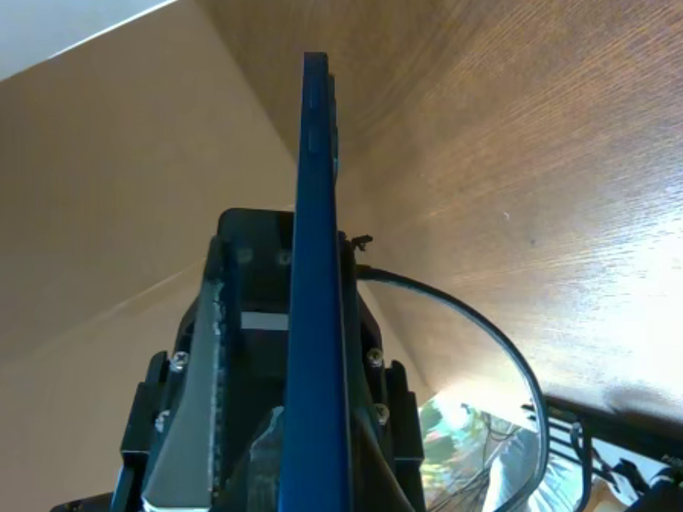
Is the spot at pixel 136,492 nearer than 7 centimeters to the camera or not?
No
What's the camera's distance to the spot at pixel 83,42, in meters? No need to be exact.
0.80
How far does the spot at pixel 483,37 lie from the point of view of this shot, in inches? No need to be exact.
13
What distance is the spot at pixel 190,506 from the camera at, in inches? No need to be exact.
5
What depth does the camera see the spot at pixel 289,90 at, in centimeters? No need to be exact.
68
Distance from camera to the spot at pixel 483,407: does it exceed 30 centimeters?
Yes
